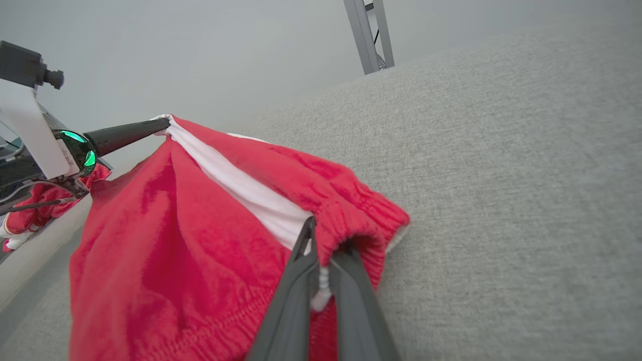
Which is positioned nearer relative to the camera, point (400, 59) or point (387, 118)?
point (387, 118)

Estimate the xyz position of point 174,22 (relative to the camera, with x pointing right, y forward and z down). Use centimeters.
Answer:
(-32.1, 52.8, -39.2)

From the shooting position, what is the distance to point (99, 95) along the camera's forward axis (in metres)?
0.695

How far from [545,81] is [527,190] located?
0.099m

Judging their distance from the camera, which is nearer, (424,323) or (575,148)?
(424,323)

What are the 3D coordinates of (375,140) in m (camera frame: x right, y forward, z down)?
(0.037, 0.165, -0.040)

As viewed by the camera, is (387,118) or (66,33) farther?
(66,33)

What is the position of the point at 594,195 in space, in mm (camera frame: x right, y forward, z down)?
(104, 89, -2)

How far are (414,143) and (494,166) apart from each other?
0.149 ft

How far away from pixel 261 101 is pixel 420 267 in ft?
2.088

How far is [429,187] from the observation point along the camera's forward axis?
12.0 cm

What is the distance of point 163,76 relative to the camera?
0.627 m

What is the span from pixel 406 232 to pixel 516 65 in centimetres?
16.5

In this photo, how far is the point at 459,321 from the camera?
80 millimetres

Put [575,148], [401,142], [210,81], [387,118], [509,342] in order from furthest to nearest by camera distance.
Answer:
[210,81], [387,118], [401,142], [575,148], [509,342]

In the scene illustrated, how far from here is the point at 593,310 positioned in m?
0.069

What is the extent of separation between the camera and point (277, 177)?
5.18 inches

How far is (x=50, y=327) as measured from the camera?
0.545 feet

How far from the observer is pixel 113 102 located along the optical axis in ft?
2.324

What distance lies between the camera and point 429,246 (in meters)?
0.100

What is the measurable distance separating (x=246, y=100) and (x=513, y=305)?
683mm

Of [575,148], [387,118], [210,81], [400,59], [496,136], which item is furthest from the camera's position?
[210,81]

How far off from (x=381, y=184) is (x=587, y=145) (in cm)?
9.2
